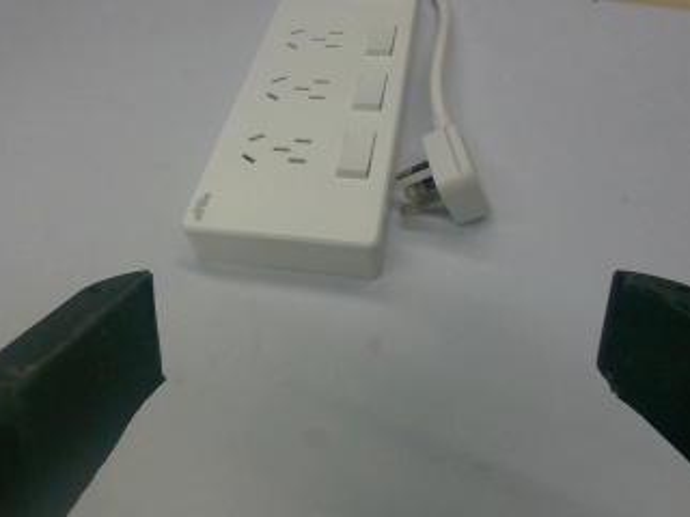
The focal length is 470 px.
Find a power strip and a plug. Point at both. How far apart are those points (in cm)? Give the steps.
Power strip: at (287, 210), depth ≈ 19.9 cm
Plug: at (449, 190), depth ≈ 19.0 cm
Difference in the image plane ≈ 6.7 cm
Depth difference = 19.9 − 19.0 = 0.9 cm
Total distance = √(difference in the image plane² + depth difference²) = √(6.7² + 0.9²) = 6.8 cm
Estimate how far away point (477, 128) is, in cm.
24.8
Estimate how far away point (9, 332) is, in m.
0.206
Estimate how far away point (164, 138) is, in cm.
26.8
